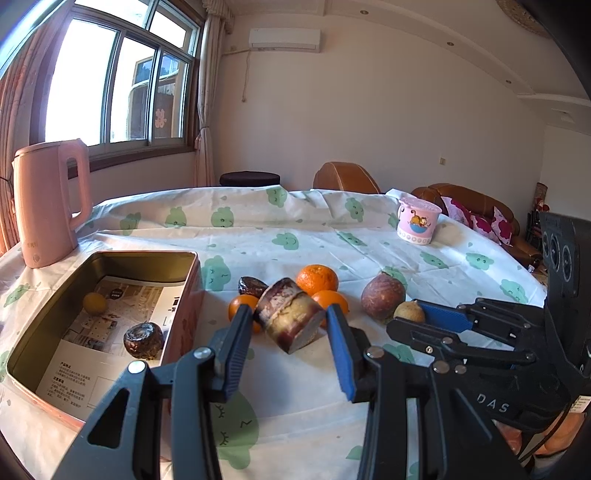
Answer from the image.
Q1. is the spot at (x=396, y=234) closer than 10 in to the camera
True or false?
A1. false

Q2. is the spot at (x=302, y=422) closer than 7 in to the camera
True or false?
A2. true

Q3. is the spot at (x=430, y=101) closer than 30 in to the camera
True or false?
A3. false

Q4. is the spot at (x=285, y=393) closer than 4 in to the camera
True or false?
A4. false

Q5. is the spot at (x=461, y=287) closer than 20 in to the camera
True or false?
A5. true

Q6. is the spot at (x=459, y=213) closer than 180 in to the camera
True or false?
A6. true

